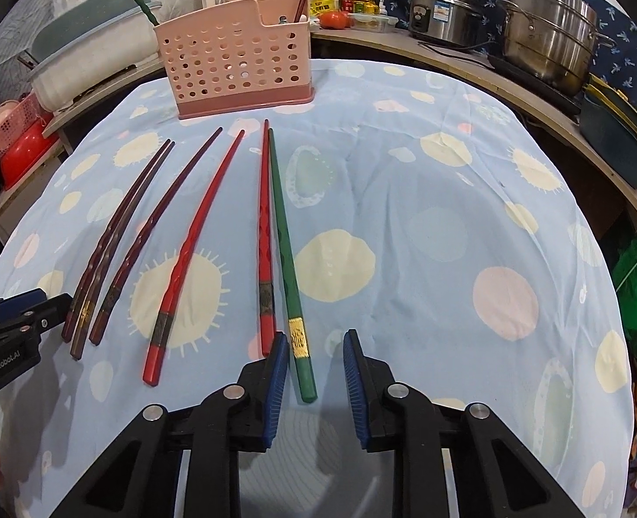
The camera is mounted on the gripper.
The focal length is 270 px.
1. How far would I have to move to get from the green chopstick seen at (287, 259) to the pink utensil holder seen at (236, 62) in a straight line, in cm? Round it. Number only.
26
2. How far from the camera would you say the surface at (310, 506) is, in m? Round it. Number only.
0.08
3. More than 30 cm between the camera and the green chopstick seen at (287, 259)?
No.
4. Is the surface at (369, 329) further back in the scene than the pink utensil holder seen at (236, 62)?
No.
